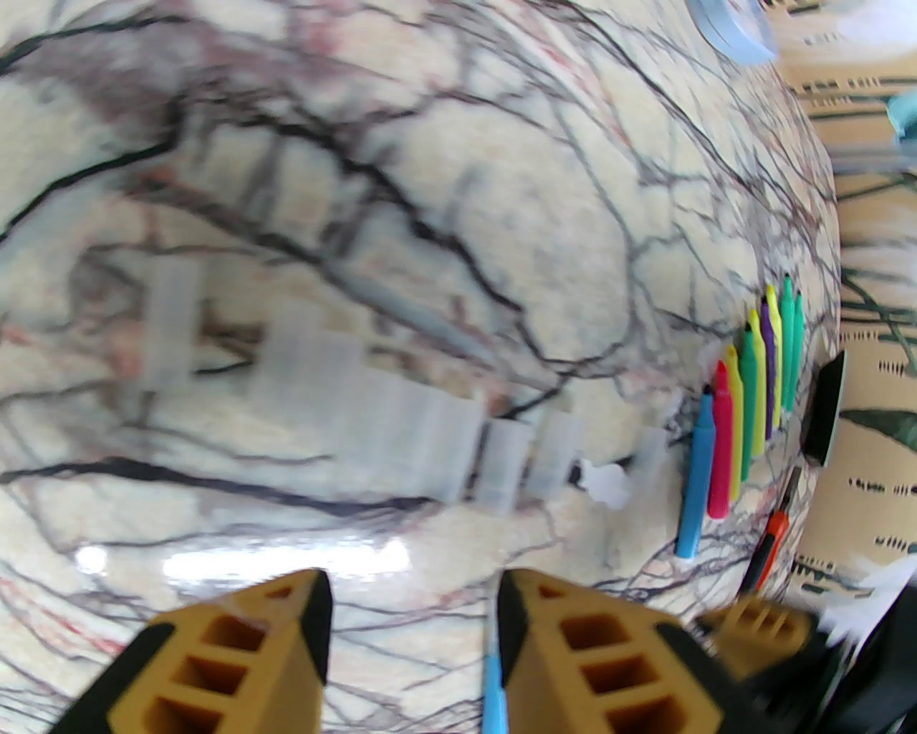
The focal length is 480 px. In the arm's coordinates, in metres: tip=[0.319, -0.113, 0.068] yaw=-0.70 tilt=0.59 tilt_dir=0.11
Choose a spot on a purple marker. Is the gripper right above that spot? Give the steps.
Purple marker: at (765, 312)
Where the gripper would land: (309, 485)
Error right in the picture ≈ 0.328 m
Error up in the picture ≈ 0.066 m
Picture right, in the arm's axes = (cos(yaw), sin(yaw)) = (cos(-0.70), sin(-0.70)) = (0.765, -0.644)
Picture up, in the arm's axes = (-sin(yaw), cos(yaw)) = (0.644, 0.765)
Move = error right × picture right + error up × picture up = 0.328 × (0.765, -0.644) + 0.066 × (0.644, 0.765) = (0.293, -0.161) m
Target = tip + move = (0.319, -0.113) + (0.293, -0.161) = (0.612, -0.274) m
Distance to move = √(0.293² + (-0.161)²) = 0.334 m
Lined up (within 0.02 m)? 0.334 ≥ 0.02, so no
